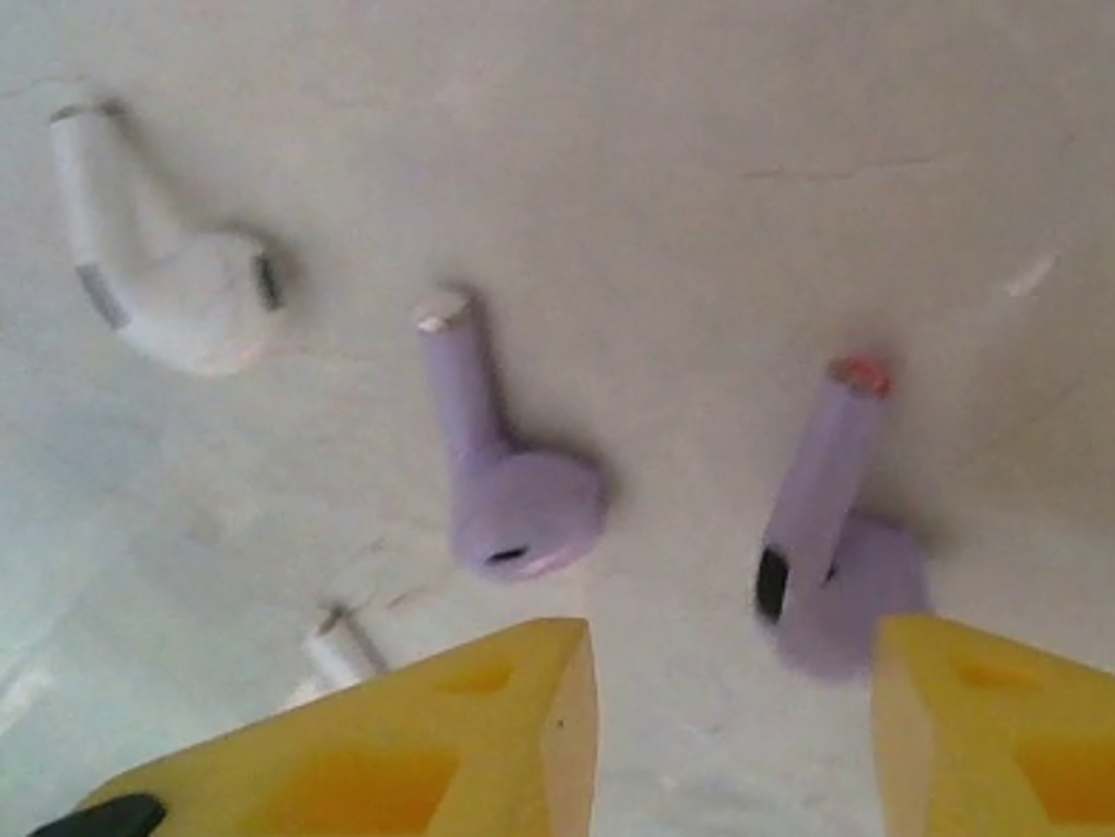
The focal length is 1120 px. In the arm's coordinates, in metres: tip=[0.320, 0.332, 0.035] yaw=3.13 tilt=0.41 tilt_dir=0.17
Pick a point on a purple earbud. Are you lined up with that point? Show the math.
Purple earbud: pixel (843, 570)
Spot straight below the gripper: (768, 598)
Error right in the image ~ 0.006 m
Error up in the image ~ 0.002 m
Image right, in the arm's axes = (cos(yaw), sin(yaw)) = (cos(3.13), sin(3.13)) = (-1.000, 0.012)
Image up, in the arm's axes = (-sin(yaw), cos(yaw)) = (-0.012, -1.000)
Move = error right * image right + error up * image up = 0.006 * (-1.000, 0.012) + 0.002 * (-0.012, -1.000) = (-0.006, -0.002) m
Goal = tip + move = (0.320, 0.332) + (-0.006, -0.002) = (0.314, 0.330) m
Length of the move = sqrt((-0.006)**2 + (-0.002)**2) = 0.006 m
Lined up (within 0.02 m)? 0.006 < 0.02, so yes
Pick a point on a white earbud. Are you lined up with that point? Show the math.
White earbud: pixel (197, 306)
Spot straight below the gripper: (768, 598)
Error right in the image ~ -0.065 m
Error up in the image ~ 0.014 m
Image right, in the arm's axes = (cos(yaw), sin(yaw)) = (cos(3.13), sin(3.13)) = (-1.000, 0.012)
Image up, in the arm's axes = (-sin(yaw), cos(yaw)) = (-0.012, -1.000)
Move = error right * image right + error up * image up = -0.065 * (-1.000, 0.012) + 0.014 * (-0.012, -1.000) = (0.065, -0.015) m
Goal = tip + move = (0.320, 0.332) + (0.065, -0.015) = (0.385, 0.317) m
Length of the move = sqrt(0.065**2 + (-0.015)**2) = 0.067 m
Lined up (within 0.02 m)? 0.067 >= 0.02, so no
